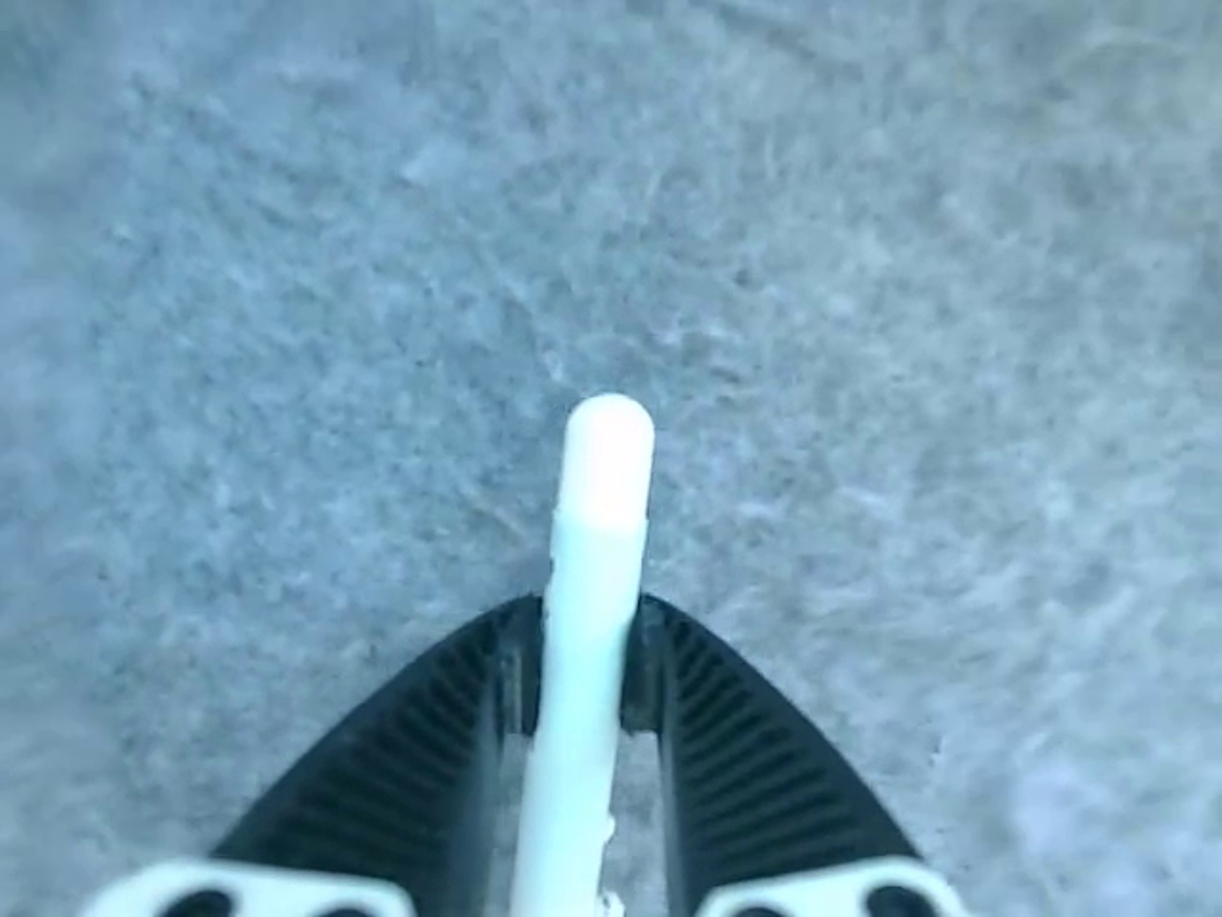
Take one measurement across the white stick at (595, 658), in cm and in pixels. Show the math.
Physical size ≈ 1.2 cm
Edges: (544, 653), (624, 662)
Size in pixels = sqrt((624 - 544)^2 + (662 - 653)^2) = 81 px
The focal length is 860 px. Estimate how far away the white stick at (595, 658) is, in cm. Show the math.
Depth = focal length * physical size / size in pixels = 860 * 1.2 / 81 = 12.7 cm
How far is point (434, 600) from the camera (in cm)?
14.1
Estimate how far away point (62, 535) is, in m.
0.141
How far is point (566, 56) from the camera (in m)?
0.121
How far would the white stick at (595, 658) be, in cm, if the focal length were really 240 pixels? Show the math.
Depth = focal length * physical size / size in pixels = 240 * 1.2 / 81 = 3.6 cm
